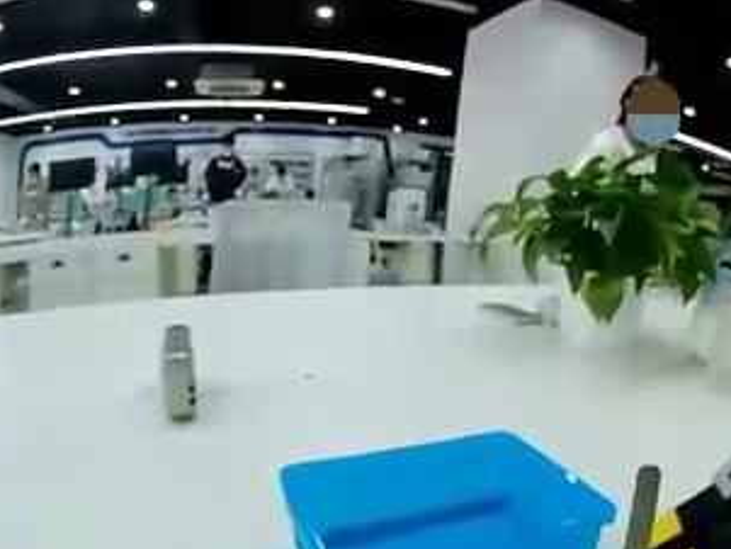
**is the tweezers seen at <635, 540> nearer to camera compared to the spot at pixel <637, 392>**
Yes

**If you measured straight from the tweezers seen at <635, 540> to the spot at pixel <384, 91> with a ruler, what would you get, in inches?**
204.9

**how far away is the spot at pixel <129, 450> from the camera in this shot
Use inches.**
16.4

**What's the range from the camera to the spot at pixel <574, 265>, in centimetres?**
70.1

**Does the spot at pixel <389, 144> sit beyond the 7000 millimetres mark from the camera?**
No

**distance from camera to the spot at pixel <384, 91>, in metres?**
4.986

